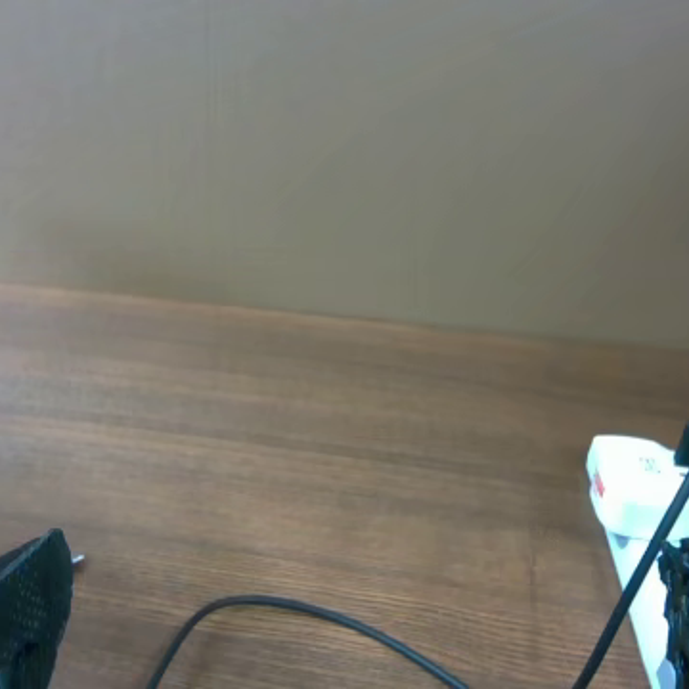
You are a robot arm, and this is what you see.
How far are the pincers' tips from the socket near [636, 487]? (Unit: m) About 0.281 m
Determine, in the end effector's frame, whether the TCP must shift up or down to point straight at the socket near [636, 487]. Down
